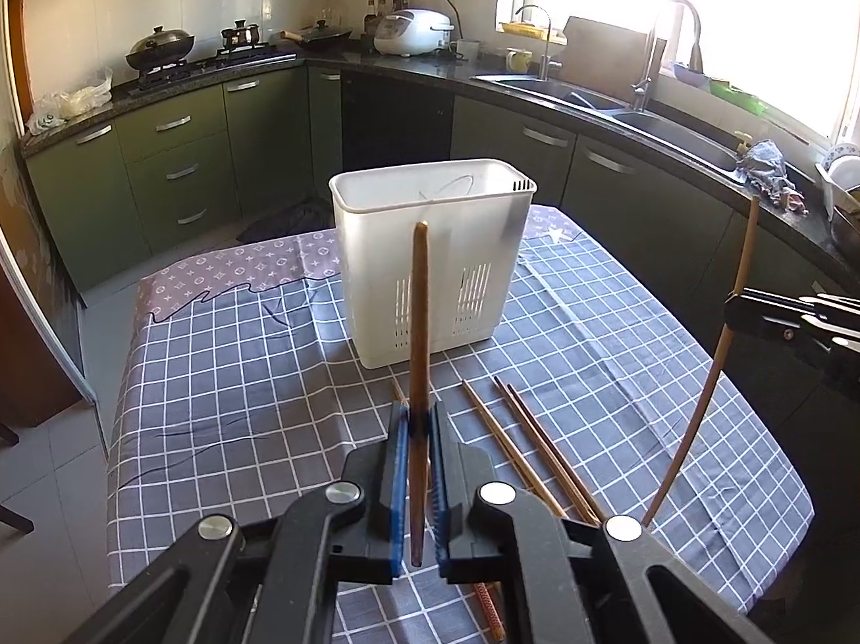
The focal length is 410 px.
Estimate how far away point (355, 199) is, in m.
0.29
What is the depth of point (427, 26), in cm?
133.9
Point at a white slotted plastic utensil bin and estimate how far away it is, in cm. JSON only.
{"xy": [472, 204], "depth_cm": 26.3}
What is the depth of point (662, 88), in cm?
101.1
